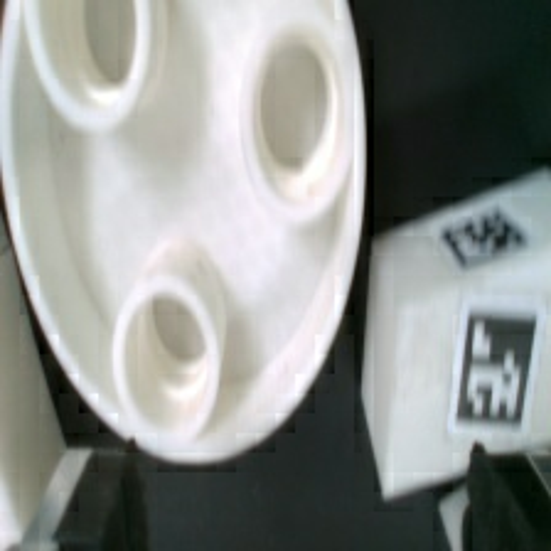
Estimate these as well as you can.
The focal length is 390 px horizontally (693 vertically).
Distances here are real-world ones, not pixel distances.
As the crow flies, point (x=480, y=45) to point (x=274, y=153) is 7.3 centimetres.
Looking through the camera, point (x=45, y=483) is about 14.6 centimetres away.
Seen from the camera, point (x=387, y=227) lies at a depth of 14.3 centimetres.
The distance of point (x=45, y=483) from point (x=43, y=458) is about 0.5 centimetres.
Comparing how far point (x=254, y=67) and point (x=274, y=153) are from the camera, the nearer is point (x=254, y=67).
Seen from the camera, point (x=480, y=45) lies at a depth of 13.2 centimetres.
Between point (x=254, y=67) and point (x=387, y=227), the distance is 6.4 centimetres.
